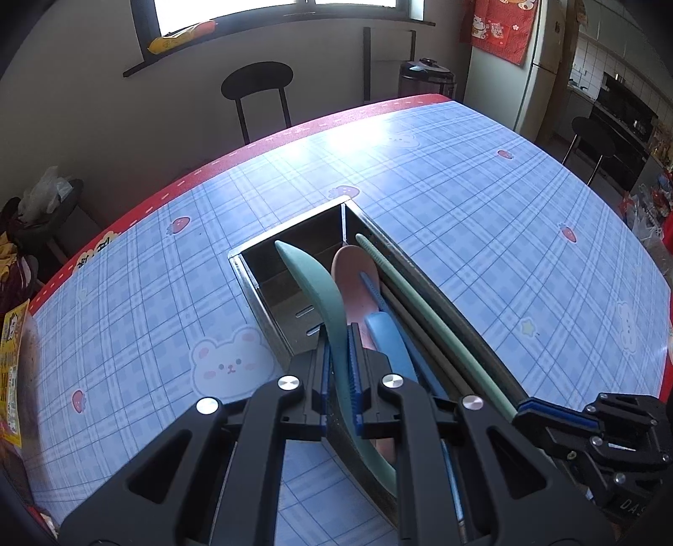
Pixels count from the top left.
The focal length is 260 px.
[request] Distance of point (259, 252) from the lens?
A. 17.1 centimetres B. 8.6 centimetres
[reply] A. 17.1 centimetres
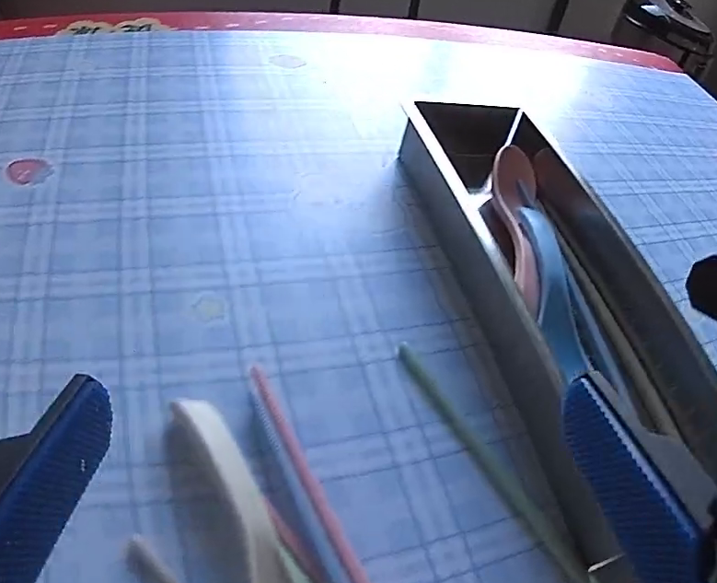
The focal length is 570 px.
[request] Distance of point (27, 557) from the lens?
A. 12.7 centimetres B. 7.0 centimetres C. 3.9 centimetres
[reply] B. 7.0 centimetres
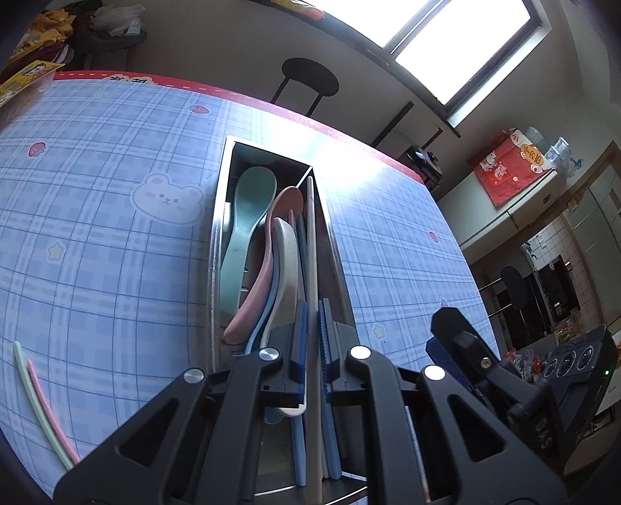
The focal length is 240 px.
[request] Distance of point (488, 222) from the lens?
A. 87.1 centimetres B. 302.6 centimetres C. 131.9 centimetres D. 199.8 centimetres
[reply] C. 131.9 centimetres
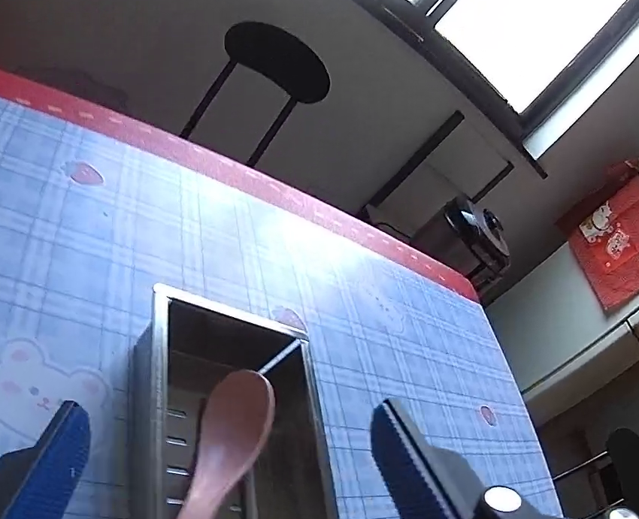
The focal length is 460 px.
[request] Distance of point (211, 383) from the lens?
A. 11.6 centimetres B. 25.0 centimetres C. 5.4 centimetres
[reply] B. 25.0 centimetres
